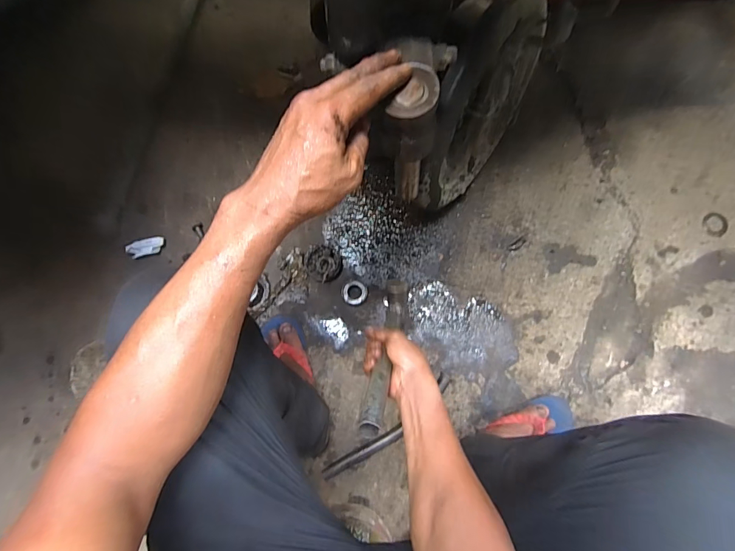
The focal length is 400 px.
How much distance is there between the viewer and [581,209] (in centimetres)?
81.5

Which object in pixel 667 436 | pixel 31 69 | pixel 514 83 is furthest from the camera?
pixel 31 69

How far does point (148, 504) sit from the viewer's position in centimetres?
27.7

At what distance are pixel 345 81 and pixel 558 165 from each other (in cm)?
65.6

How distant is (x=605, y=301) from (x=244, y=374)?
0.715 m

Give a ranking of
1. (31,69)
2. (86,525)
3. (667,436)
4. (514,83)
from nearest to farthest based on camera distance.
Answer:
(86,525)
(667,436)
(514,83)
(31,69)

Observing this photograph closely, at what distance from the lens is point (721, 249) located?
787mm

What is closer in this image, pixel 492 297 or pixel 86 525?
pixel 86 525

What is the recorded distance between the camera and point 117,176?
0.816 meters

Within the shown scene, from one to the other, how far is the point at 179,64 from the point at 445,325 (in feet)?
2.614

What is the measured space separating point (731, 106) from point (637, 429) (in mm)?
820

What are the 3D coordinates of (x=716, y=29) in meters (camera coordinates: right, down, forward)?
(0.715, -0.502, 0.861)

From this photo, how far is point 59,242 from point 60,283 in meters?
0.083

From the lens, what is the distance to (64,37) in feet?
2.605

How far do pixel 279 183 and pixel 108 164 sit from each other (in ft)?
2.313

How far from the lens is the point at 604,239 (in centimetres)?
80.3

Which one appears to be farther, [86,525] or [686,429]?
[686,429]

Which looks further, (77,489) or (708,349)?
(708,349)

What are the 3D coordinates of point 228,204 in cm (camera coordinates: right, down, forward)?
(-11.0, -5.5, 31.4)

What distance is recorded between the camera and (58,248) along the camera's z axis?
799 millimetres

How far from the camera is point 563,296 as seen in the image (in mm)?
788

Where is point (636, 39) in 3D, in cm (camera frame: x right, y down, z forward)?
(55.2, -48.2, 85.5)

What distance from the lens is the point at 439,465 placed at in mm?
426
